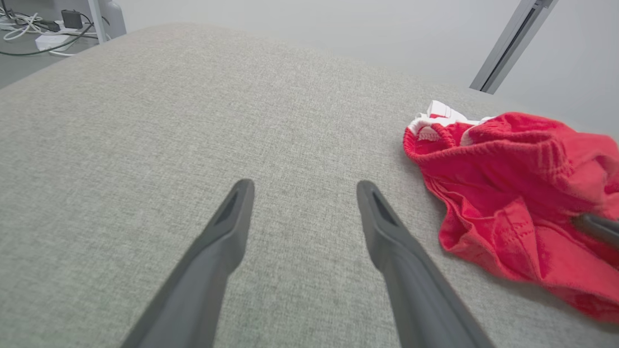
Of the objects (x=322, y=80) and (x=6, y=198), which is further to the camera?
(x=322, y=80)

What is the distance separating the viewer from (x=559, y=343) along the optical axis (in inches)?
5.35

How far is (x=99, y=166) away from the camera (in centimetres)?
16.8

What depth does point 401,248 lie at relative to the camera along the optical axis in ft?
0.241

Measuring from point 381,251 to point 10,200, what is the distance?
19.6cm

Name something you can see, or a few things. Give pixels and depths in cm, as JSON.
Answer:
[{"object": "garment", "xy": [516, 200], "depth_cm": 15.1}]

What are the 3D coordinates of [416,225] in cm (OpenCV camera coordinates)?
(6.7, 3.2, 17.1)

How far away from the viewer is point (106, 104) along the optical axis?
8.39 inches

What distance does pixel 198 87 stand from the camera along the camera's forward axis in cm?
24.8

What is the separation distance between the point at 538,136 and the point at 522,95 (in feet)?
2.152

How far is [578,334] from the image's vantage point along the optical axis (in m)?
0.140

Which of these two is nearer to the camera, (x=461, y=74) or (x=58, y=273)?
(x=58, y=273)

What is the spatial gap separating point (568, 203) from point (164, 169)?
0.237 metres

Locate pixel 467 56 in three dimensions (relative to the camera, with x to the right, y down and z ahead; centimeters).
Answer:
(37.0, -27.4, 62.4)

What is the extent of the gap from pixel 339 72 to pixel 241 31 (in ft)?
0.584

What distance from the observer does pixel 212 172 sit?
0.176 m

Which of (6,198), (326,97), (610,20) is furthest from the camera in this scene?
(610,20)

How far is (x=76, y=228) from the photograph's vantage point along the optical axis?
0.140 m
